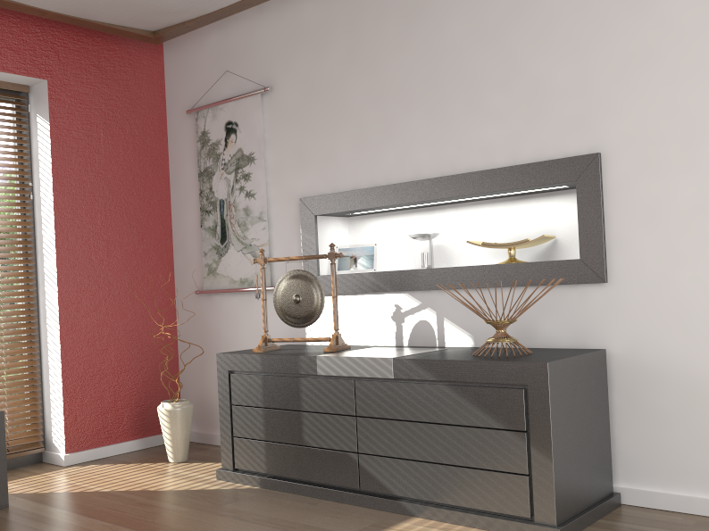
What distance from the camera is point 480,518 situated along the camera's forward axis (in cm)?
285

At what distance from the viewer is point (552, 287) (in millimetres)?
3039

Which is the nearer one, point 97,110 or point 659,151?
point 659,151

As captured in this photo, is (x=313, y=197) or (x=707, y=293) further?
(x=313, y=197)

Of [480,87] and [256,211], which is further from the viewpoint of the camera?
[256,211]

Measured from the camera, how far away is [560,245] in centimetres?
354

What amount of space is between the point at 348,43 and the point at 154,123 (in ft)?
4.85

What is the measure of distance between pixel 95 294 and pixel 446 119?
7.22 ft

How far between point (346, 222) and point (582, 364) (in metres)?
1.73

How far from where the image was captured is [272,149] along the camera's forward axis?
4.30m

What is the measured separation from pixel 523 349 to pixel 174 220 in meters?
2.48

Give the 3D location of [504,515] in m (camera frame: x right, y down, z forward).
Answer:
(0.53, 0.89, 2.84)

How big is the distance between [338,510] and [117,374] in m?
1.90

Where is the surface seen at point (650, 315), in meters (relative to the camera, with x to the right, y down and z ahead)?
(1.12, 0.19, 3.05)

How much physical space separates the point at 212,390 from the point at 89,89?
187 centimetres

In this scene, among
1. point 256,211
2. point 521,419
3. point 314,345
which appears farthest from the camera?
point 256,211

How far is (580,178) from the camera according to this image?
10.5 feet

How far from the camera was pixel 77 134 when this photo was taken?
438cm

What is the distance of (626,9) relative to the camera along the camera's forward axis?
10.2 feet

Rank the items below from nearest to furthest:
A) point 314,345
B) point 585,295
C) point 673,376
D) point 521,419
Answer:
1. point 521,419
2. point 673,376
3. point 585,295
4. point 314,345

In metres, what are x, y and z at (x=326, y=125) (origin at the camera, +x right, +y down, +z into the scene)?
(-0.14, -0.72, 4.06)

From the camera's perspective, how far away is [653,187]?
120 inches

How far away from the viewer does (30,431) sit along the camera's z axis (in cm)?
426
